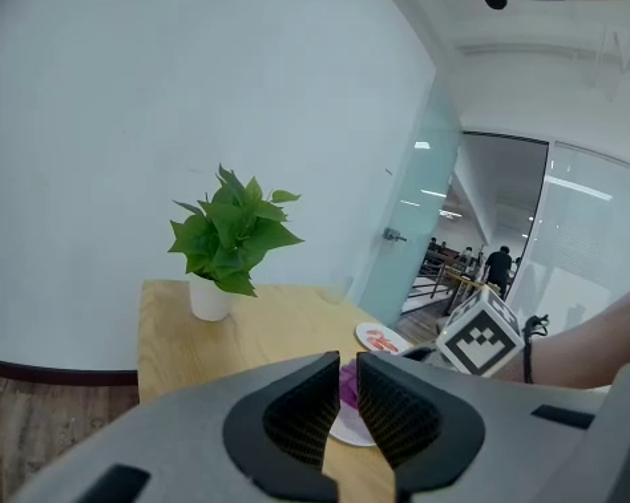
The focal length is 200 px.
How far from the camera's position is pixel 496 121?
4.216 ft

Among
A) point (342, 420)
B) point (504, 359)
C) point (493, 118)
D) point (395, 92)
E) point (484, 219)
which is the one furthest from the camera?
point (484, 219)

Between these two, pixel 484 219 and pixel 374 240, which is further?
pixel 484 219

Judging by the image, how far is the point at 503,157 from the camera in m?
1.533

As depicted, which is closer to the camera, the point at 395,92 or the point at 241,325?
the point at 241,325

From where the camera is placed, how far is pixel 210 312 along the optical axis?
375 mm

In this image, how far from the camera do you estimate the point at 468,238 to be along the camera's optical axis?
10.404 ft

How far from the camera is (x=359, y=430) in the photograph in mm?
226

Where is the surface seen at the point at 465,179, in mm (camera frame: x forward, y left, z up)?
(2340, -2161, 1079)

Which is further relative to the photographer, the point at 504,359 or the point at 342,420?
the point at 342,420

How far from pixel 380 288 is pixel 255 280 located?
0.983 metres

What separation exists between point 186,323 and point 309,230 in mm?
763

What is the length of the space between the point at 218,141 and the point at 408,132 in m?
1.213

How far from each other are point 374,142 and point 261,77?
71.2 centimetres

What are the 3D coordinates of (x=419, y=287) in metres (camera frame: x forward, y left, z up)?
(3.280, -1.869, -0.657)

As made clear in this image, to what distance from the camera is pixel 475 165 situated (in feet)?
6.758

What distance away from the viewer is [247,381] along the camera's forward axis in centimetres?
7.6

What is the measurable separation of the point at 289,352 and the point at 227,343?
116 mm

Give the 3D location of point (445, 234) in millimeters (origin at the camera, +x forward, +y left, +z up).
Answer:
(3528, -2631, 365)

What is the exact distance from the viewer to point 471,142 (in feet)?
5.491

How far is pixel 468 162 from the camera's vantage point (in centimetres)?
209.4

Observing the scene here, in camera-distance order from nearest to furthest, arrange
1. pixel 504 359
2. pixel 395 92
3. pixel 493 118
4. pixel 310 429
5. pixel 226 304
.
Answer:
pixel 310 429 → pixel 504 359 → pixel 226 304 → pixel 395 92 → pixel 493 118

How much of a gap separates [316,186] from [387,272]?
2.945ft
